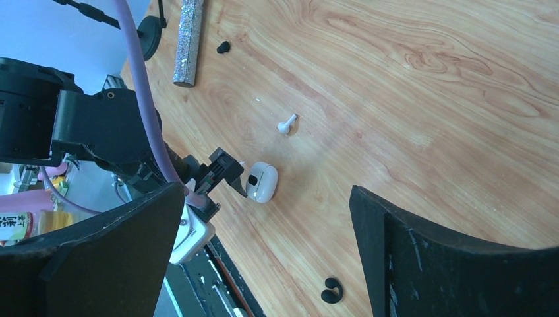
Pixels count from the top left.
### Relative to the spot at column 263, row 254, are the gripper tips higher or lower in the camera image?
higher

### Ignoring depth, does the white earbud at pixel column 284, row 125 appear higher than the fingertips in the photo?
yes

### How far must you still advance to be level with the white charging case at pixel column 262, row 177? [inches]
5.5

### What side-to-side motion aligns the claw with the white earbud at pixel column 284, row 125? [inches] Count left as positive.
-0.6

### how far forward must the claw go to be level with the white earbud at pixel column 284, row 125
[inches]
7.6

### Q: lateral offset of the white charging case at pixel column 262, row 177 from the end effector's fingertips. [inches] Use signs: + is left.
+0.5

